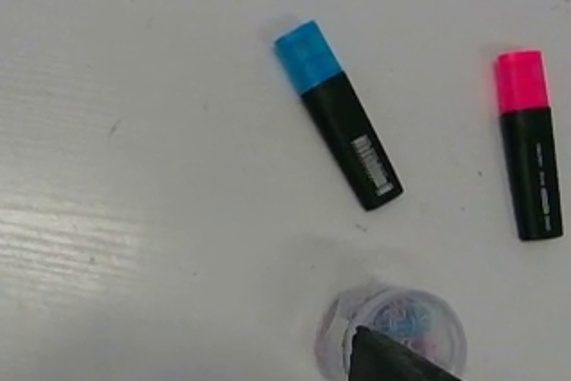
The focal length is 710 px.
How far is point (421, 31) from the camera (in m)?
0.397
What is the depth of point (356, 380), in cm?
14.3
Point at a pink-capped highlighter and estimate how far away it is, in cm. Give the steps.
Pixel: (519, 78)
Edges: (517, 51), (540, 238)
Span in the image = sqrt((540 - 517)^2 + (238 - 51)^2) = 188 px
Real span ≈ 10.4 cm
Depth = focal length * real span / span in the image = 710 * 10.4 / 188 = 39.3 cm
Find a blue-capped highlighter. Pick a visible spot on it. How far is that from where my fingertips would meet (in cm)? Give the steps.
Where the fingertips would meet: at (154, 338), depth ≈ 14.9 cm
Blue-capped highlighter: at (316, 74), depth ≈ 37.3 cm
Forward = object depth - fingertip depth = 37.3 - 14.9 = 22.4 cm
Right of the fingertips ≈ 7.7 cm
Down from the fingertips ≈ -11.5 cm
Distance = sqrt(forward^2 + right^2 + down^2) = sqrt(22.4^2 + 7.7^2 + (-11.5)^2) = 26.3 cm
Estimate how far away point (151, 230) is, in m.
0.372
